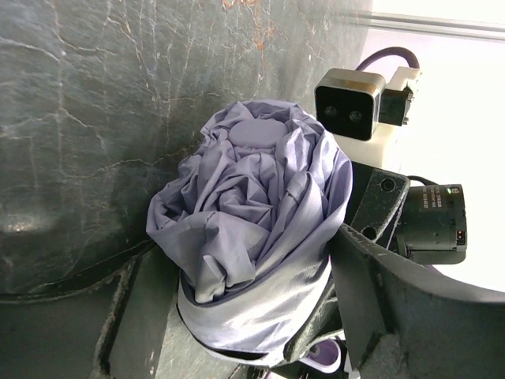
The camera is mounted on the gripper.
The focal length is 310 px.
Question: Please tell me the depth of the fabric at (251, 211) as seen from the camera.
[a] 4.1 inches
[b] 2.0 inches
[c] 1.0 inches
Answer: a

